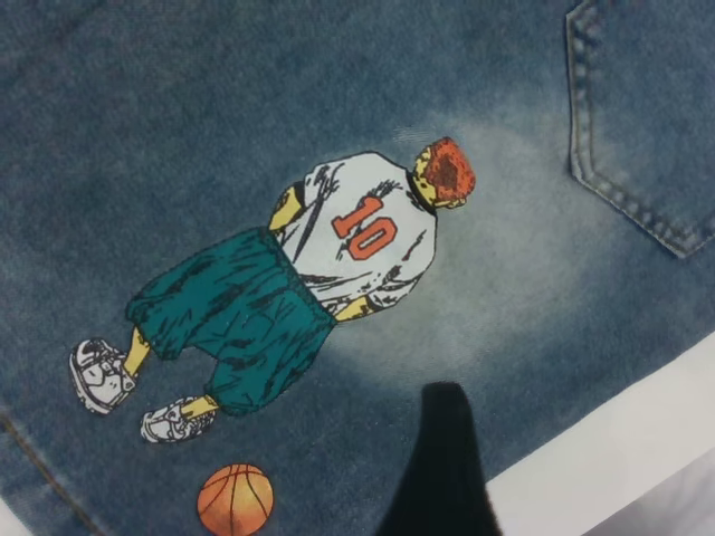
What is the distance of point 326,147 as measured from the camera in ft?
0.799

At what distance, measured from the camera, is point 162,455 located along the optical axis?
23.8cm

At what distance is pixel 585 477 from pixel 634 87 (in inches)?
5.85

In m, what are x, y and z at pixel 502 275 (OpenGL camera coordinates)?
(0.052, 0.000, -0.257)

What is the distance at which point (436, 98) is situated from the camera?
0.808 feet

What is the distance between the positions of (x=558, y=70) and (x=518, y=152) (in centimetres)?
3.3

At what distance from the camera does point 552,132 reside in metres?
0.255

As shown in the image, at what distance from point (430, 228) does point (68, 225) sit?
0.410ft

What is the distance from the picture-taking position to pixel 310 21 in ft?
0.786

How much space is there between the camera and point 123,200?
233 millimetres

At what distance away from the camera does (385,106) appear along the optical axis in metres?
0.245

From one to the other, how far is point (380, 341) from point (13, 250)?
0.128 metres

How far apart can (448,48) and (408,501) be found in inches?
7.61

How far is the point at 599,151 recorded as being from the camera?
0.258 metres

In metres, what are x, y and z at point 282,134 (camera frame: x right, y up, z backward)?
(-0.029, 0.050, -0.241)

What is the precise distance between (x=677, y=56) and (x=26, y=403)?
265 millimetres

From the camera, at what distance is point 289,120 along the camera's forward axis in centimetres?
24.1

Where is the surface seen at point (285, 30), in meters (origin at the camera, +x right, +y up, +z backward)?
(-0.027, 0.085, -0.238)
